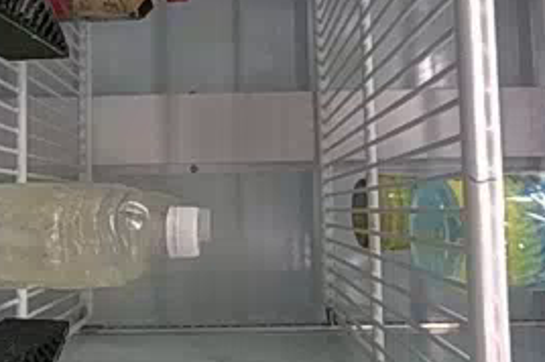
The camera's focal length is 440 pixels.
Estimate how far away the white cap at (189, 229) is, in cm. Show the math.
Physical size ≈ 2.8 cm
Edges: (189, 208), (189, 257)
Size in pixels = 257 − 208 = 49 px
Depth = focal length × physical size ÷ size in pixels = 440 × 2.8 ÷ 49 = 25.1 cm
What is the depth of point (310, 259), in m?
0.54
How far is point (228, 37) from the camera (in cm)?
54.8
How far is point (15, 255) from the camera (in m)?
0.24
